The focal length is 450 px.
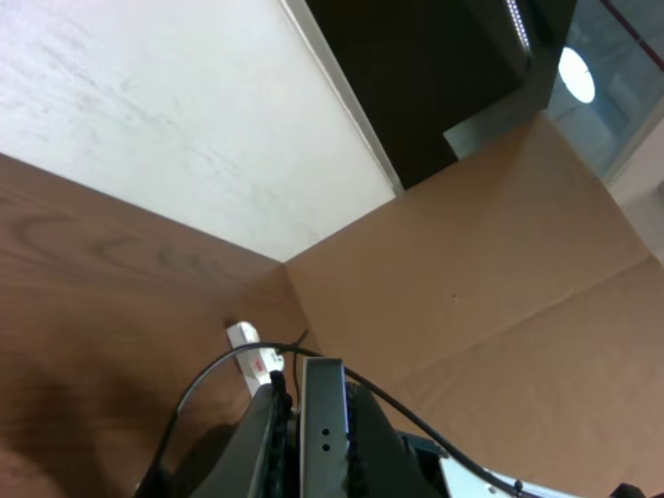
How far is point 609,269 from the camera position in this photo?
952 millimetres

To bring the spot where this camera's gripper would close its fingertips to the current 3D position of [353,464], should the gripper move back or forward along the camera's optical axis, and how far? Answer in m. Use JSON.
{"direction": "back", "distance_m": 0.020}

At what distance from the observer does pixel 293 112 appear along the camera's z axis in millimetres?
687

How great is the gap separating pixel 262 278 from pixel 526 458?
688 mm

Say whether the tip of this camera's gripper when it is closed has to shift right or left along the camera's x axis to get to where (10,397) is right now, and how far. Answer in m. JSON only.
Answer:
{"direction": "left", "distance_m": 0.273}

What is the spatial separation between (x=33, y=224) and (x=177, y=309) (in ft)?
0.78

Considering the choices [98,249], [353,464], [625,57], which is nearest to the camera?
[353,464]

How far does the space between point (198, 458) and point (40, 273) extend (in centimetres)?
31.3

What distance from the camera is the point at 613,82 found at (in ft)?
9.25

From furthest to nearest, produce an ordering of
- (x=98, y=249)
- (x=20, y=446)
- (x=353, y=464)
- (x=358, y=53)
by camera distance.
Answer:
(x=358, y=53) > (x=98, y=249) > (x=20, y=446) > (x=353, y=464)

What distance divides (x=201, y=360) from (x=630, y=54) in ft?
10.74

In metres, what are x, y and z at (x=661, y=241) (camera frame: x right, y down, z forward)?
(2.066, -0.048, 2.805)

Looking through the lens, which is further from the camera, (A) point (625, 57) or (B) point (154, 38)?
(A) point (625, 57)

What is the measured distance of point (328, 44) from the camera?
65.5 cm

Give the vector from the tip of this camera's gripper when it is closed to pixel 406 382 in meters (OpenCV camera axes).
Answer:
(0.175, 0.278, 0.957)

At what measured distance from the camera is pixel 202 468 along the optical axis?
0.28 m

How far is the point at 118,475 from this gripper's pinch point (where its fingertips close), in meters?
0.44

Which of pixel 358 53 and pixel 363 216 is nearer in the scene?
pixel 358 53

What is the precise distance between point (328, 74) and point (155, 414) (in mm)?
515

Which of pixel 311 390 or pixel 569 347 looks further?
pixel 569 347

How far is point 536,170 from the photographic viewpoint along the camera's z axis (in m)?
1.04

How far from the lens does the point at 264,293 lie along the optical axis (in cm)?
102.6

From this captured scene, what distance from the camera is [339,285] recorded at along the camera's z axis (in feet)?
3.81

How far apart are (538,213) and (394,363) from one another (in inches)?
18.78

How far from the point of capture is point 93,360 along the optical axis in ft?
1.58

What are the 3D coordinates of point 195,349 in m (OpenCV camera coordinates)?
(-0.204, 0.150, 0.670)

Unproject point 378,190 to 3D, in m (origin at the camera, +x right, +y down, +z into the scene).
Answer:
(0.111, -0.141, 1.084)
